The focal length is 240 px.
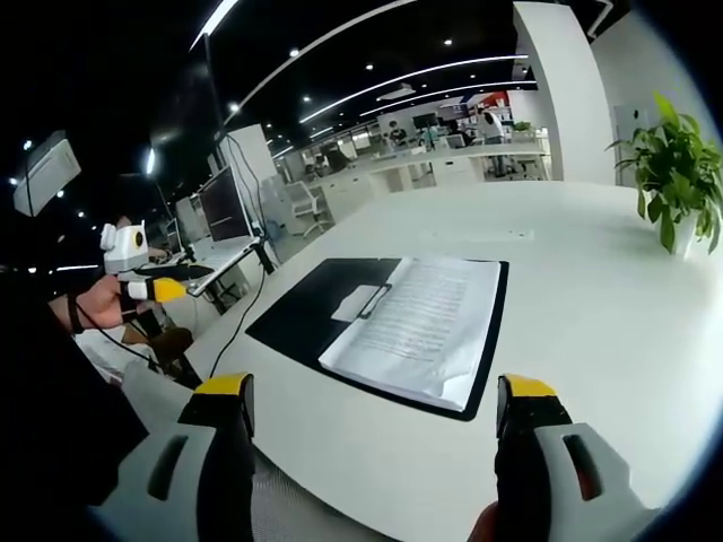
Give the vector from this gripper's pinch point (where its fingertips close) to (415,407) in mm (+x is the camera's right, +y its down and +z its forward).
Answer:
(47, 88, 116)

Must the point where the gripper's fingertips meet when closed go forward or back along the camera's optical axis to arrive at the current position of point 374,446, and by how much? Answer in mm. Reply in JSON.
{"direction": "forward", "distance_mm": 85}

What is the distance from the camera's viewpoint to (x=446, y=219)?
0.688 meters

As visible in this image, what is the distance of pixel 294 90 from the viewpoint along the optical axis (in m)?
3.408

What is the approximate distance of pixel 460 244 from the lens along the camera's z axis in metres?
0.531

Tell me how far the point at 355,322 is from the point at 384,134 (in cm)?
560.8

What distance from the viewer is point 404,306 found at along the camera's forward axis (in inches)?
15.13

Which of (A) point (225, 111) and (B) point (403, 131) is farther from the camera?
(B) point (403, 131)

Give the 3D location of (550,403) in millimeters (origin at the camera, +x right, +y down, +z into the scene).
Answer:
(97, 69, 87)

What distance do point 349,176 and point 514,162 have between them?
293.6 cm

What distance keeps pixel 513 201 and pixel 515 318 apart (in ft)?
1.838

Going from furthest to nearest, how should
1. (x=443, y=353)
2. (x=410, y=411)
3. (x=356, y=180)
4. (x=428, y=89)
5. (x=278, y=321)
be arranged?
1. (x=428, y=89)
2. (x=356, y=180)
3. (x=278, y=321)
4. (x=443, y=353)
5. (x=410, y=411)

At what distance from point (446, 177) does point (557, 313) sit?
2.329 metres

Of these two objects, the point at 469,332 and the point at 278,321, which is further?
the point at 278,321

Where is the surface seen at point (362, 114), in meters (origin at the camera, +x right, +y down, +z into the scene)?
(-0.194, -3.849, 4.741)

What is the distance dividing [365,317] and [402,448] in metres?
0.226

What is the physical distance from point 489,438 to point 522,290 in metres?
0.249

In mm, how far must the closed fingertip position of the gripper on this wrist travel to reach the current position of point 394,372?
163

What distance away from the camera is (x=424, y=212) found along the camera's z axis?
0.798 metres

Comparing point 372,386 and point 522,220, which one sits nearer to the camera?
point 372,386

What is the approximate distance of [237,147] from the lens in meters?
3.541

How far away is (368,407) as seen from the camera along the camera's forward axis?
10.20 inches

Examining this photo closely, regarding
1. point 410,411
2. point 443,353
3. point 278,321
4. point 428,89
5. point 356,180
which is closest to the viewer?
point 410,411

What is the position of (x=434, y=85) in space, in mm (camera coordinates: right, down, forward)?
(1566, -4673, 4293)

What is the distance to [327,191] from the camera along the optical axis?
3.008 m

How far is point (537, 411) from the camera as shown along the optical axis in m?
0.084

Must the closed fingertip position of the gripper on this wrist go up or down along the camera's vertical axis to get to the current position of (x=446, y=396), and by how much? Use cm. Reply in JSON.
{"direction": "down", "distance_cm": 6.8}
